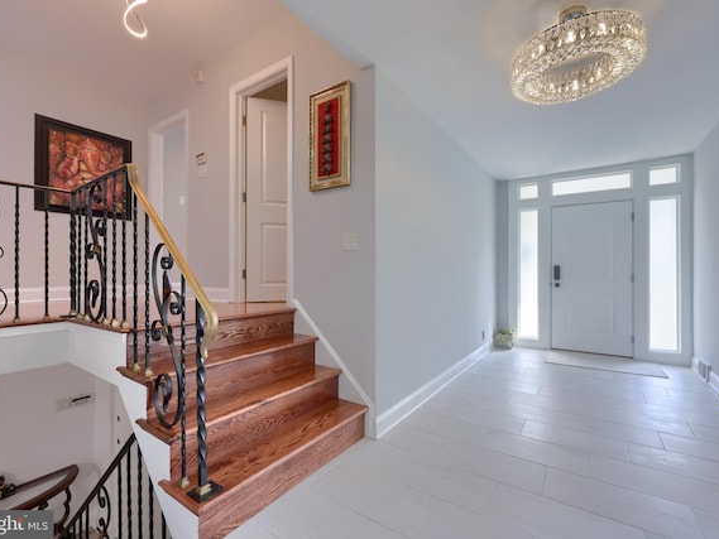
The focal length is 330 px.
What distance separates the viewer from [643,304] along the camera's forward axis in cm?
400

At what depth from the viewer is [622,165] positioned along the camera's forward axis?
4115 millimetres

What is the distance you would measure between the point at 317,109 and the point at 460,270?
7.18 ft

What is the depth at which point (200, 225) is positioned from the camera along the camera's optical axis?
3523 mm

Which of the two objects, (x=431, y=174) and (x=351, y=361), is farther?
(x=431, y=174)

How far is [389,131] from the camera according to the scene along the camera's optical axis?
2.39 m

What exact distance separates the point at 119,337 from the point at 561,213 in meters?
5.06

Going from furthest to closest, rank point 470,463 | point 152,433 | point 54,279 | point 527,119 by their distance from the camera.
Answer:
1. point 54,279
2. point 527,119
3. point 470,463
4. point 152,433

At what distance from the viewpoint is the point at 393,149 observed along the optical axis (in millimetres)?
2432

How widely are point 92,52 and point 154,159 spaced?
120 centimetres

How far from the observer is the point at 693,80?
2.30m

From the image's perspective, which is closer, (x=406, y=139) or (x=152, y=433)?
(x=152, y=433)

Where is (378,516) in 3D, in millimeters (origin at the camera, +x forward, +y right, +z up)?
(1535, 92, -1154)

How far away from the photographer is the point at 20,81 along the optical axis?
339 centimetres

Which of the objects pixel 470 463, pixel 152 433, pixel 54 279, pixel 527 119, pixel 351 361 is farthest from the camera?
pixel 54 279

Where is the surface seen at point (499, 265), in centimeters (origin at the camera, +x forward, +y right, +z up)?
(497, 215, 6)

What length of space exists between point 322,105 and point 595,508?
2917 millimetres

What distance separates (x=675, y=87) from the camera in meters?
2.40

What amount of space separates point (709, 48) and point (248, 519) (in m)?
3.72

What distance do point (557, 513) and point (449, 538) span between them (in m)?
0.56

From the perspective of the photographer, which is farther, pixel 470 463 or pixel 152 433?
pixel 470 463

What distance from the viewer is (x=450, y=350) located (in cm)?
334

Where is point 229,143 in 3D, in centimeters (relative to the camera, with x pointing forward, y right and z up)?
(324, -125, 122)
